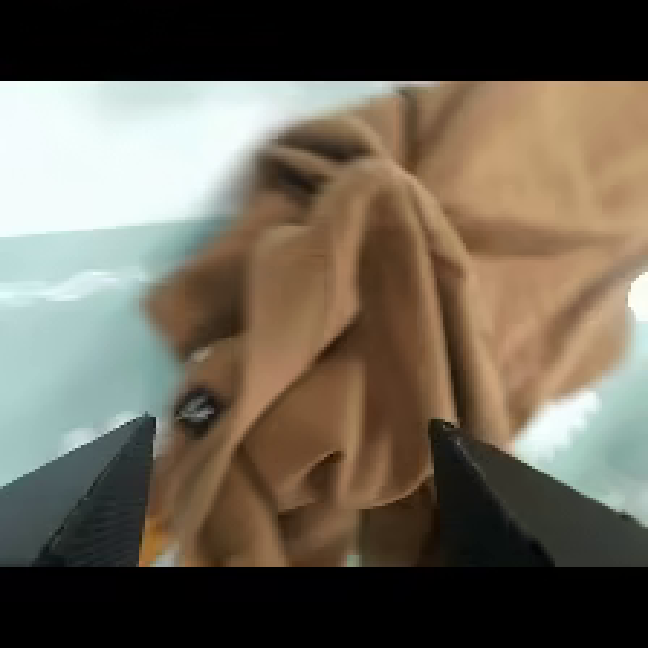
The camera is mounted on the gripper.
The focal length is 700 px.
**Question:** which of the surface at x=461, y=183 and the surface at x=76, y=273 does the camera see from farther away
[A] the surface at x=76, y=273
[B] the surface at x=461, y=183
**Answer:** [B] the surface at x=461, y=183

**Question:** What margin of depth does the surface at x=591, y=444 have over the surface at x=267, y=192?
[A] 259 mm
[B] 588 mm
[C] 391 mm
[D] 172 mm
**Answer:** [A] 259 mm

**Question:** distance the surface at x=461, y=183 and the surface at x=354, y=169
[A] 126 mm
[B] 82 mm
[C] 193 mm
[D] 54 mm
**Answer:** [B] 82 mm

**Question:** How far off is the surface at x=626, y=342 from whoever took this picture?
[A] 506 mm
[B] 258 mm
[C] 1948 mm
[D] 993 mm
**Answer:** [A] 506 mm

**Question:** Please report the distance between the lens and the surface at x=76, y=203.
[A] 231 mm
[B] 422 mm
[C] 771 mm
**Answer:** [A] 231 mm

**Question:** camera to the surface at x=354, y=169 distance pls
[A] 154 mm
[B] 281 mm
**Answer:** [B] 281 mm

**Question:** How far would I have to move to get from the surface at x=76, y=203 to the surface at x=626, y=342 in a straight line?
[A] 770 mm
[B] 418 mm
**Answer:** [B] 418 mm

